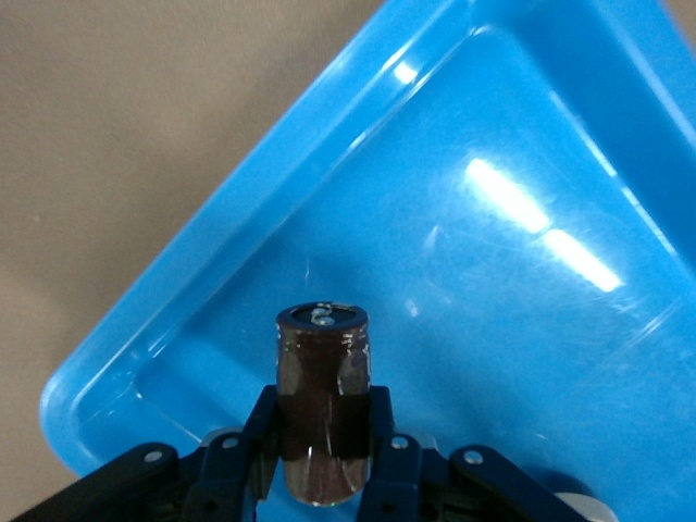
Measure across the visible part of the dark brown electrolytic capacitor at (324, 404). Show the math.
True size ≈ 2.9 cm
Edge pixels: (278, 404), (369, 404)
Size in pixels = 369 - 278 = 91 px
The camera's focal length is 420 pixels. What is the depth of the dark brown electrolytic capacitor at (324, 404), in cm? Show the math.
Distance from the camera = focal length * true size / size in pixels = 420 * 2.9 / 91 = 13.4 cm
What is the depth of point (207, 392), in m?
0.192
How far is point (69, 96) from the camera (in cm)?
15.2
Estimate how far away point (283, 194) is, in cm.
14.1
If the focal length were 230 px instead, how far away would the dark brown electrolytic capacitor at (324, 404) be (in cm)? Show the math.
Distance from the camera = focal length * true size / size in pixels = 230 * 2.9 / 91 = 7.3 cm
